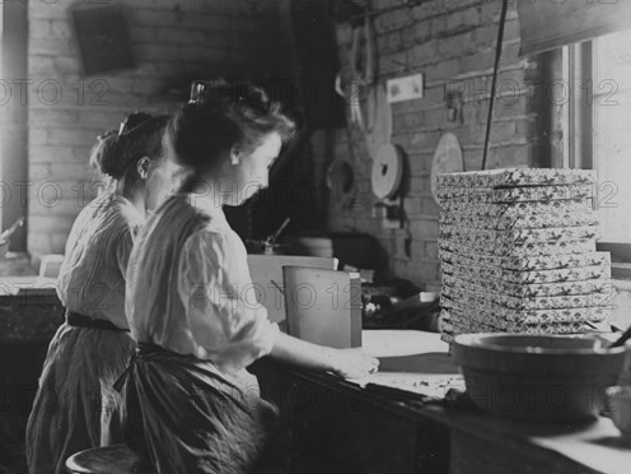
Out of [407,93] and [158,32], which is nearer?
[407,93]

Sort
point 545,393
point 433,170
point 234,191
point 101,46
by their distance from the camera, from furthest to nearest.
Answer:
point 101,46 → point 433,170 → point 234,191 → point 545,393

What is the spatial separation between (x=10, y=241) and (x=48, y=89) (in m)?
1.00

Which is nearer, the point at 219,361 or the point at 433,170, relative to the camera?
the point at 219,361

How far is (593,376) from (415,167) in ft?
9.25

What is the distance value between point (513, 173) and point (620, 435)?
1.04m

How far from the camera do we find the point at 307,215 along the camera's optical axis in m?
6.25

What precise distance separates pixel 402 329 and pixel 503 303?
42.5 inches

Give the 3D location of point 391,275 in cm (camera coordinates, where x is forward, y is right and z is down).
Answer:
(520, 43, 22)

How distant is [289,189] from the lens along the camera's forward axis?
620 cm

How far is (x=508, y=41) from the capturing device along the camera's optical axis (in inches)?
162

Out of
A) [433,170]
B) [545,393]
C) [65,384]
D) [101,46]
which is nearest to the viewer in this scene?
[545,393]

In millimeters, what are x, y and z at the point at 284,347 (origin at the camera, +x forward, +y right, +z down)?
(2727, -92, 325)

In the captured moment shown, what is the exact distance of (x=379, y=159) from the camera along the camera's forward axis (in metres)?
5.21

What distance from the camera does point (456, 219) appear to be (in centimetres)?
331

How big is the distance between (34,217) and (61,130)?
1.91 ft

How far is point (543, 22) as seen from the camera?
12.6 feet

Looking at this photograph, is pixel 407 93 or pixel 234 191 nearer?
pixel 234 191

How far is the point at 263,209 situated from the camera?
6045 millimetres

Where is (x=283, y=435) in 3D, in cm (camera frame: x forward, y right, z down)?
(281, -10, 60)

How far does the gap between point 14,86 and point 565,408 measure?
4.64 metres

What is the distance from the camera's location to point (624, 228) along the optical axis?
145 inches

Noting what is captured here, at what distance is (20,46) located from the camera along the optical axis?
19.4ft
